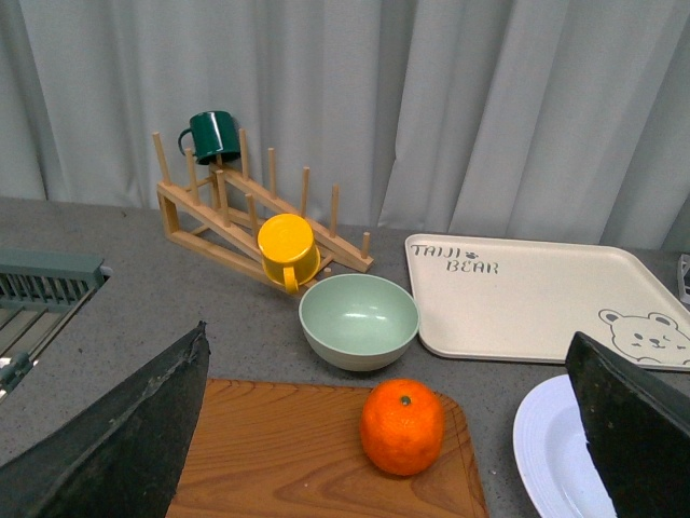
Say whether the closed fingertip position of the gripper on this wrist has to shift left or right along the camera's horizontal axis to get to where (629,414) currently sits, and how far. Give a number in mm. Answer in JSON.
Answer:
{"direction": "right", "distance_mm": 43}

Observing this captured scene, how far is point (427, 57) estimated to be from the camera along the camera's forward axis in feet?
1.972

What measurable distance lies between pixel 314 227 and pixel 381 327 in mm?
211

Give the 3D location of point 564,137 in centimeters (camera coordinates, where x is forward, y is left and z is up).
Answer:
(65.8, -33.9, 19.7)

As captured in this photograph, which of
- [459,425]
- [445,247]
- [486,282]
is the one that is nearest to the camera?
[459,425]

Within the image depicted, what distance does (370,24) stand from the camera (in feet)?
1.943

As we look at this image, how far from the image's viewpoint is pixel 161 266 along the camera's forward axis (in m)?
0.639

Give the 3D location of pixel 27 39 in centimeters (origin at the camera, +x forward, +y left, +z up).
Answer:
(64.3, 47.7, 34.0)

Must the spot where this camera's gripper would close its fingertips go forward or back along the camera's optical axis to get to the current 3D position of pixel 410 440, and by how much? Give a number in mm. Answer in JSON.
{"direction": "forward", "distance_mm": 238}

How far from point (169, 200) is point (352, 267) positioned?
0.974ft

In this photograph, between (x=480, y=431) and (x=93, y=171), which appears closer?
(x=480, y=431)

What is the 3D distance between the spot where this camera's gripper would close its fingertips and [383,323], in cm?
43.4

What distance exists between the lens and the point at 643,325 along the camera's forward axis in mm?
583

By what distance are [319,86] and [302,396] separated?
18.01 inches

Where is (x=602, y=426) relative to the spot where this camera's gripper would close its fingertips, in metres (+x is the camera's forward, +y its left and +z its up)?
(-0.015, -0.042, -0.014)

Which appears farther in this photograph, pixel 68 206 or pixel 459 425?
pixel 68 206

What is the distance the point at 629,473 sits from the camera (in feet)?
0.262

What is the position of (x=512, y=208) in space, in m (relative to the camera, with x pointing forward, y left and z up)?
(0.732, -0.287, 0.097)

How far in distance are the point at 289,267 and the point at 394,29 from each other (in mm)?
378

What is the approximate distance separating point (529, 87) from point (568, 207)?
0.730 feet

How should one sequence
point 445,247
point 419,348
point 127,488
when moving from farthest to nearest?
point 445,247 → point 419,348 → point 127,488

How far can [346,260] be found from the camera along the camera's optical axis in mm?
653

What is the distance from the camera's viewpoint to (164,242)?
2.281 ft

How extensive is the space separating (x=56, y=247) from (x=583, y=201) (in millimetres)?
855

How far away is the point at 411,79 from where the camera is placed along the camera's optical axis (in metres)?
0.617

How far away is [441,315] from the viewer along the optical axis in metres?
0.574
